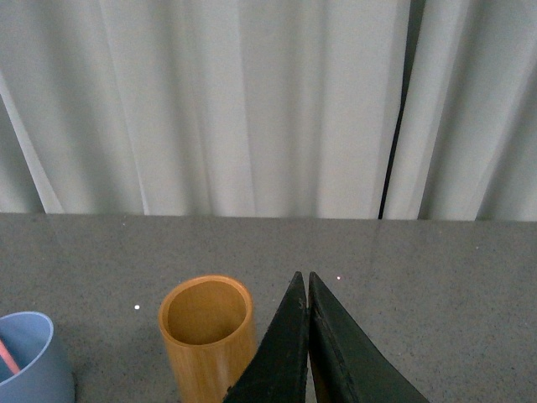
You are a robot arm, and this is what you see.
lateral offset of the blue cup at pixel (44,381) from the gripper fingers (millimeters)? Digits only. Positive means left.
+197
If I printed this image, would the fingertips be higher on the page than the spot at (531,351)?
yes
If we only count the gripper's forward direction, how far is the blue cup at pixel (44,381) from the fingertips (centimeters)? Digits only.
9.0
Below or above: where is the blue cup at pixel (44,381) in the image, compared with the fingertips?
below
